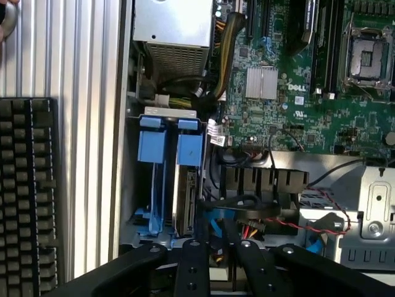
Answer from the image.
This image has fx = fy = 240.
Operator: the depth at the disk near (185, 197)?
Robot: 8.7 inches.
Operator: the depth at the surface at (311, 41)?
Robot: 13.8 inches.
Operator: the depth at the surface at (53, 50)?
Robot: 13.9 inches.
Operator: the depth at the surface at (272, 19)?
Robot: 13.6 inches.
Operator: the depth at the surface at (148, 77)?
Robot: 9.4 inches.
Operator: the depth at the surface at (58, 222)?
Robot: 14.0 inches.
